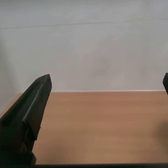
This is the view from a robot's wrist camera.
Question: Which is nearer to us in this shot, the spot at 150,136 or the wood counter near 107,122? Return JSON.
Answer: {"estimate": "spot at 150,136"}

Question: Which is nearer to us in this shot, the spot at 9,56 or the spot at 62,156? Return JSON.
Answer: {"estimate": "spot at 62,156"}

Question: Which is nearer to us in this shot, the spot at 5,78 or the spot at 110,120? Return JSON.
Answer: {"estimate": "spot at 110,120"}

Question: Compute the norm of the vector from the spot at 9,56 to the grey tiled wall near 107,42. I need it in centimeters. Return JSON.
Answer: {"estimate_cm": 55.8}

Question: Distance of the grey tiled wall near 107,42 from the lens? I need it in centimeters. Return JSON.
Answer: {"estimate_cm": 75.9}

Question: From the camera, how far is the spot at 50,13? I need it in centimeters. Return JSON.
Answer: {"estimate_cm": 73.6}

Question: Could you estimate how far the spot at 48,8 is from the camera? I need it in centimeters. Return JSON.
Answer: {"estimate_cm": 72.6}

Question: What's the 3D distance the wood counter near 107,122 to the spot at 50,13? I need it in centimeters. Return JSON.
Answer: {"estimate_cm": 57.8}

